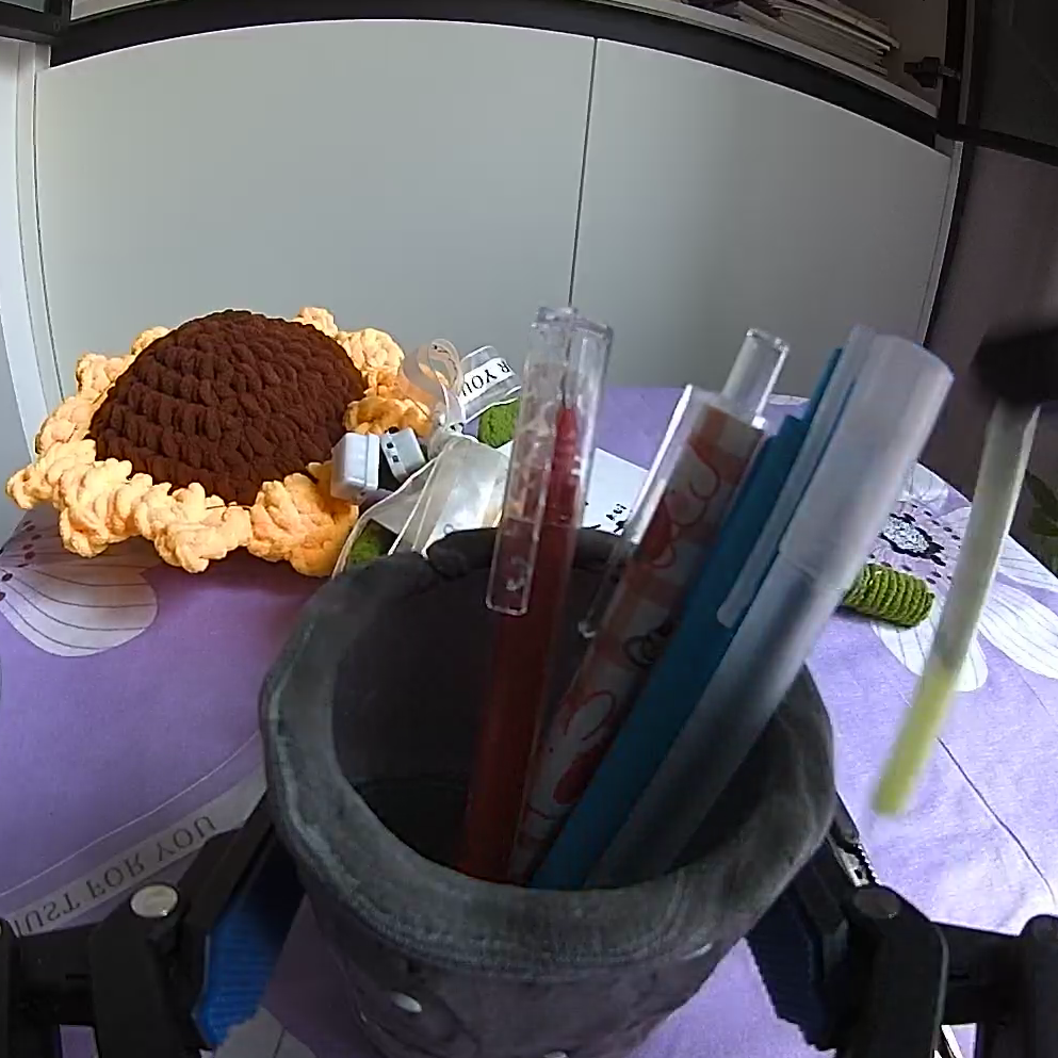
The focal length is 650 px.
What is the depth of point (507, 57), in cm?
43.1
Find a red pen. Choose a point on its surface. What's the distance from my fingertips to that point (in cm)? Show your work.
Where the fingertips would meet: pixel (523, 773), depth ≈ 13.1 cm
Red pen: pixel (548, 413), depth ≈ 8.8 cm
Forward = object depth - fingertip depth = 8.8 - 13.1 = -4.3 cm
Right of the fingertips ≈ 0.4 cm
Down from the fingertips ≈ -6.1 cm
Distance = sqrt(forward^2 + right^2 + down^2) = sqrt((-4.3)^2 + 0.4^2 + (-6.1)^2) = 7.5 cm
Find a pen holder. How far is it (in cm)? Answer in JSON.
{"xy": [506, 999], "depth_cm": 5.5}
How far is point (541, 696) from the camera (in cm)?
9.0
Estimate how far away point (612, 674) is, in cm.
7.8
